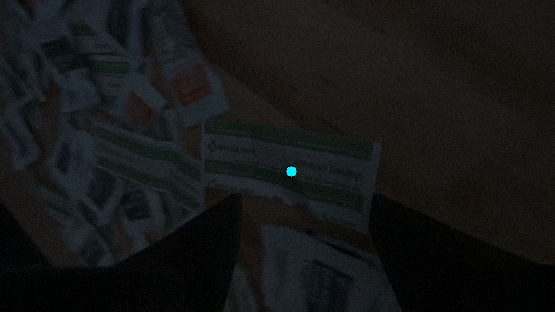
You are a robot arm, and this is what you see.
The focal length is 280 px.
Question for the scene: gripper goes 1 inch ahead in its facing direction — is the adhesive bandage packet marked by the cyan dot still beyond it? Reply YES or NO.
NO
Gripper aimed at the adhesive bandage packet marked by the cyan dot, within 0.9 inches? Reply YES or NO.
YES
